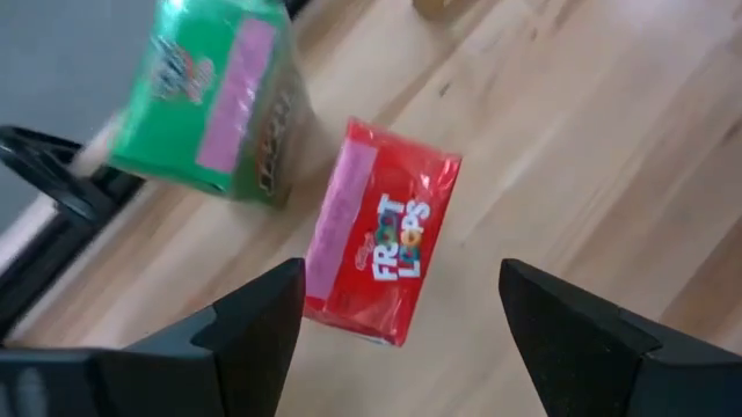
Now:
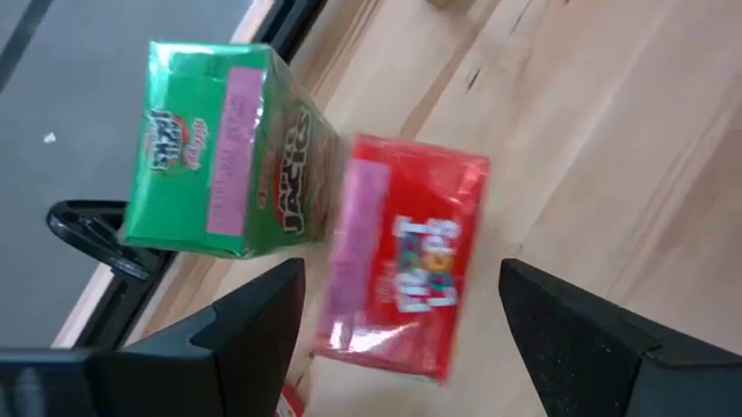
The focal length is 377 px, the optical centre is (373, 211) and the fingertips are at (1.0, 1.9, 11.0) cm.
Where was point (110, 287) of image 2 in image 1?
[49, 226]
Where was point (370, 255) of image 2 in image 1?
[351, 226]
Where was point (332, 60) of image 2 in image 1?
[320, 42]
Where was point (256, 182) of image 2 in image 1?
[251, 129]
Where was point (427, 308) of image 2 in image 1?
[396, 277]
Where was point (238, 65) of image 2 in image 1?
[253, 16]
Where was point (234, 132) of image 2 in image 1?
[239, 79]
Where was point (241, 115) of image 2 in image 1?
[248, 64]
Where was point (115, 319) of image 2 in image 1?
[47, 259]
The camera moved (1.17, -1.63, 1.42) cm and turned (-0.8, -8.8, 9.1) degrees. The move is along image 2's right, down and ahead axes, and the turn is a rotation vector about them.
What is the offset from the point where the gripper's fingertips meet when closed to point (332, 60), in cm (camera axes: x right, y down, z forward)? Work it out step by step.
In image 1: (320, 42)
Lens distortion: small
Corrected for the turn = (320, 42) rotated by (0.8, 8.8, -9.1) degrees = (352, 44)
Disparity in x = 352 − 332 = 20 px
Pixels from centre = 352 − 373 = -21 px
Depth = (focal length × move right − pixels from centre × move ahead) / disparity = (377 × 1.17 − (-21) × 1.42) / 20 = (441.09 − (-29.82)) / 20 = 470.91 / 20 = 23.5 cm
Right of the camera = (x − centre x) × depth / focal length = (332 − 373) × 23.5 / 377 = -2.6 cm
Down from the camera = (y − centre y) × depth / focal length = (60 − 211) × 23.5 / 377 = -9.4 cm
Offset = (right, down, depth) − fingertips = (-2.6, -9.4, 23.5) − (1.0, 1.9, 11.0) = (-3.6, -11.3, 12.5) cm
Between the fingers? no
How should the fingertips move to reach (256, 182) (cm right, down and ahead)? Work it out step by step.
In image 1: (251, 129)
Lens distortion: small
Corrected for the turn = (251, 129) rotated by (0.8, 8.8, -9.1) degrees = (301, 142)
Disparity in x = 301 − 256 = 45 px
Pixels from centre = 301 − 373 = -72 px
Depth = (focal length × move right − pixels from centre × move ahead) / disparity = (377 × 1.17 − (-72) × 1.42) / 45 = (441.09 − (-102.24)) / 45 = 543.33 / 45 = 12.1 cm
Right of the camera = (x − centre x) × depth / focal length = (256 − 373) × 12.1 / 377 = -3.8 cm
Down from the camera = (y − centre y) × depth / focal length = (182 − 211) × 12.1 / 377 = -0.9 cm
Offset = (right, down, depth) − fingertips = (-3.8, -0.9, 12.1) − (1.0, 1.9, 11.0) = (-4.8, -2.8, 1.1) cm
Between the fingers? no
